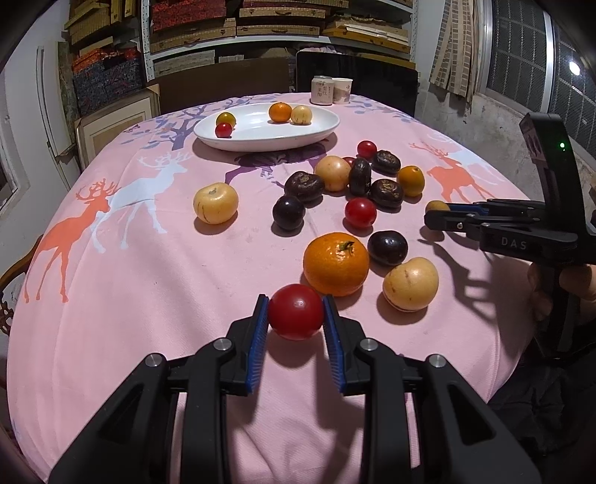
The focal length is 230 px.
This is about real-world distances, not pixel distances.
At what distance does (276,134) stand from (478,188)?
1.216 feet

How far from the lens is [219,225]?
212mm

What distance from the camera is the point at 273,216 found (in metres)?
0.200

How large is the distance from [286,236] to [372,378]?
155 millimetres

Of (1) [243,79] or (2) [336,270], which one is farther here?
(1) [243,79]

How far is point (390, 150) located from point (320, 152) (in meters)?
0.134

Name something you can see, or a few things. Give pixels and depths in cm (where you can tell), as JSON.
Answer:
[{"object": "red tomato", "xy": [296, 312], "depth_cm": 10.7}, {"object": "white plate", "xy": [320, 129]}]

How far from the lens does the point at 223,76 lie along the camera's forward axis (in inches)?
42.26

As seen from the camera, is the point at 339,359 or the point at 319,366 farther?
the point at 319,366

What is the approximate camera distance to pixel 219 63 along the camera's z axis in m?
1.016

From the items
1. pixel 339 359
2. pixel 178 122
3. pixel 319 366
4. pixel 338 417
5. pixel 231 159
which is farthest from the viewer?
pixel 178 122

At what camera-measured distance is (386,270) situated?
0.176 metres

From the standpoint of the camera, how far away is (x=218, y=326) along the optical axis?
13.6 cm

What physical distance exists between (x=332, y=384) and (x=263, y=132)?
0.396 m

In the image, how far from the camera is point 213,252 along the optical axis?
187 mm

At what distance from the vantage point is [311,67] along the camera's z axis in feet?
3.635

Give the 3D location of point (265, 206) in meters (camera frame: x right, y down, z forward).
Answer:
(-0.031, -0.040, 0.233)

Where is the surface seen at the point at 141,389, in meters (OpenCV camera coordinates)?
(-0.048, 0.045, 0.049)
